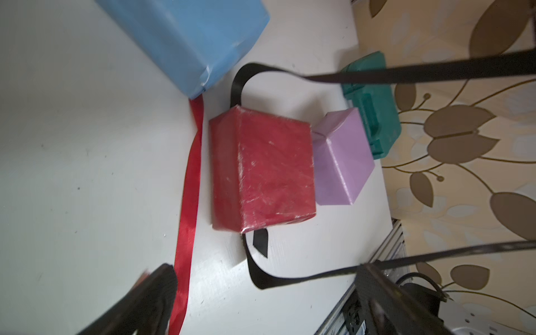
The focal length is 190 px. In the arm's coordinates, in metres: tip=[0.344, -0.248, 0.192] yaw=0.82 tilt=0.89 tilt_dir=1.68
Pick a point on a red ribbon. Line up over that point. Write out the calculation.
Red ribbon: at (192, 178)
Going straight down, the gripper lands at: (178, 231)
Error right in the image: about 0.013 m
Error up in the image: about 0.061 m
Image right, in the arm's axes = (cos(yaw), sin(yaw)) = (cos(0.82), sin(0.82)) = (0.682, 0.731)
Image up, in the arm's axes = (-sin(yaw), cos(yaw)) = (-0.731, 0.682)
Move = error right * image right + error up * image up = 0.013 * (0.682, 0.731) + 0.061 * (-0.731, 0.682) = (-0.036, 0.051) m
New position = tip + move = (0.344, -0.248) + (-0.036, 0.051) = (0.308, -0.197) m
Distance to move = sqrt((-0.036)^2 + 0.051^2) = 0.062 m
Lined up before the move (within 0.02 m)? 0.062 >= 0.02, so no
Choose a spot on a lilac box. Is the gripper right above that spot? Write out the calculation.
Lilac box: at (343, 158)
Going straight down, the gripper lands at: (178, 231)
Error right in the image: about 0.240 m
Error up in the image: about 0.101 m
Image right, in the arm's axes = (cos(yaw), sin(yaw)) = (cos(0.82), sin(0.82)) = (0.682, 0.731)
Image up, in the arm's axes = (-sin(yaw), cos(yaw)) = (-0.731, 0.682)
Move = error right * image right + error up * image up = 0.240 * (0.682, 0.731) + 0.101 * (-0.731, 0.682) = (0.090, 0.244) m
New position = tip + move = (0.344, -0.248) + (0.090, 0.244) = (0.434, -0.004) m
Distance to move = sqrt(0.090^2 + 0.244^2) = 0.260 m
Lined up (within 0.02 m)? 0.260 >= 0.02, so no
